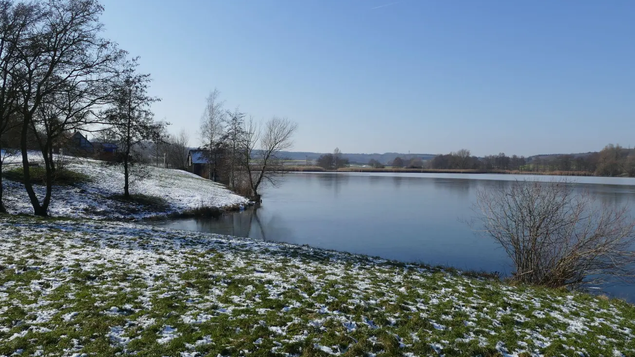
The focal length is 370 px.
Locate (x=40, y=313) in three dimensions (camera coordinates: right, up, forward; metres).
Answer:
(-4.00, -1.96, 5.62)

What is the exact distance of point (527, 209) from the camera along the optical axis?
1233 cm

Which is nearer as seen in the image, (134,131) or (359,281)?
(359,281)

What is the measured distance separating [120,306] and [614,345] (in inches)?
295

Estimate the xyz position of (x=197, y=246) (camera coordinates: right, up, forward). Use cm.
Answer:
(-348, -200, 1115)

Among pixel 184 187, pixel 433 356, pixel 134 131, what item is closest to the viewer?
pixel 433 356

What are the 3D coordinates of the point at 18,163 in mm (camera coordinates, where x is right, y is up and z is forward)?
(-19416, 975, 25315)

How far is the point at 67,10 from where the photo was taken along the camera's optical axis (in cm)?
1456

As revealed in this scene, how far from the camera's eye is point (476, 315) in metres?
6.24

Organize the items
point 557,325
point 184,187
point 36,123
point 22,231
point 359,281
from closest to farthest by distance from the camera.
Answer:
point 557,325
point 359,281
point 22,231
point 36,123
point 184,187

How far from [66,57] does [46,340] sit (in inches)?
531

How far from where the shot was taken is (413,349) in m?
4.99

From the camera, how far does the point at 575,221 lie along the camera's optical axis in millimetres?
11725

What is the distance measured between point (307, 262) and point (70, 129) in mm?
12303

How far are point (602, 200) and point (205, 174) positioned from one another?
4745 cm

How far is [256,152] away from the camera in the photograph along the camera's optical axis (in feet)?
126

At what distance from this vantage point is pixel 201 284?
23.8ft

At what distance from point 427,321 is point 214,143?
130 ft

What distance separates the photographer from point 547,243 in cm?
1191

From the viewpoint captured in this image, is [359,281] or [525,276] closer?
[359,281]

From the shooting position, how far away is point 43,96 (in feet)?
48.8

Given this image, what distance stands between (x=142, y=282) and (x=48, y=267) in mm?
2181

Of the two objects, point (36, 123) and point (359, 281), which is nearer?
point (359, 281)
